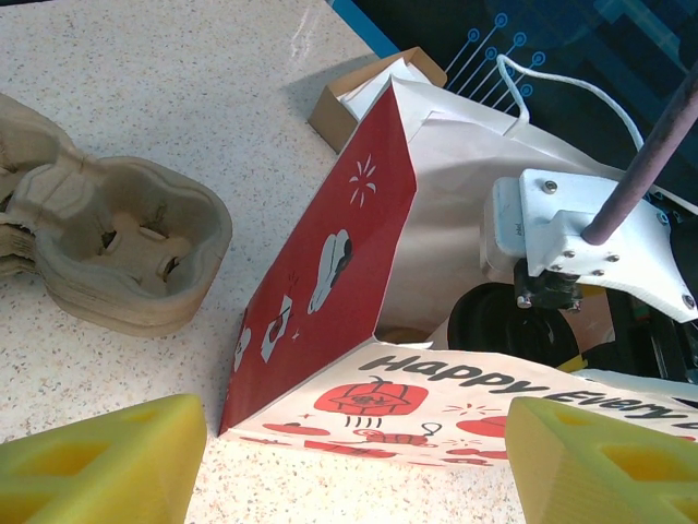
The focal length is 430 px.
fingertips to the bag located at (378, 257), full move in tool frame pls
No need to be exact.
1 cm right / 1 cm up / 5 cm forward.
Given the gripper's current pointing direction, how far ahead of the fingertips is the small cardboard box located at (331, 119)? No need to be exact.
About 44 cm.
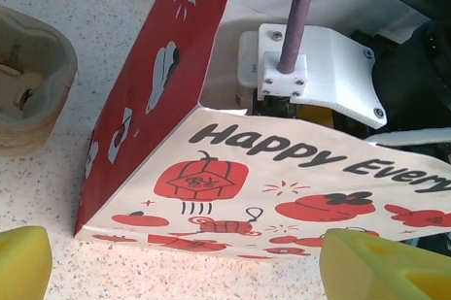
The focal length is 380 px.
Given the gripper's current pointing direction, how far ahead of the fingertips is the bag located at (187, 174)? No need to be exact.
About 8 cm.
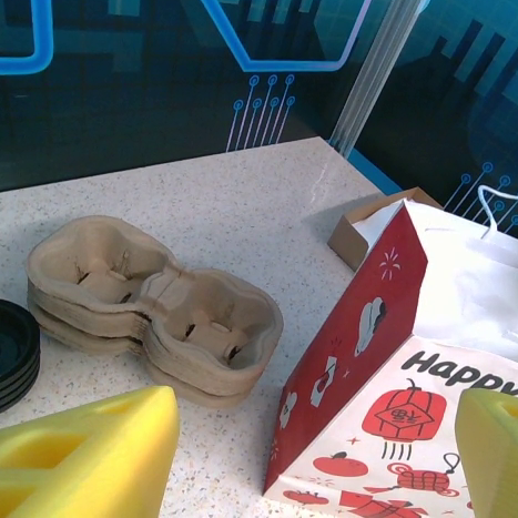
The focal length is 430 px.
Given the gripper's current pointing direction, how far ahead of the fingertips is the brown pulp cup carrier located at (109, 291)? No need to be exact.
About 26 cm.
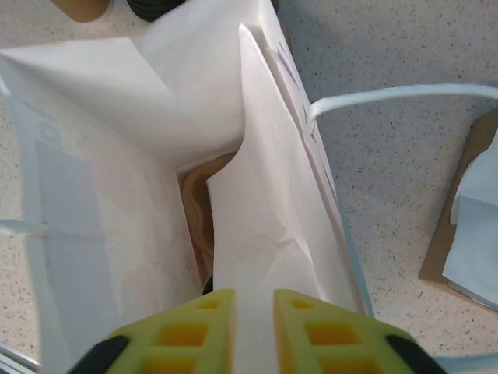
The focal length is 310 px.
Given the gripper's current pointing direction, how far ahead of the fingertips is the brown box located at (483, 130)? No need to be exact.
About 26 cm.
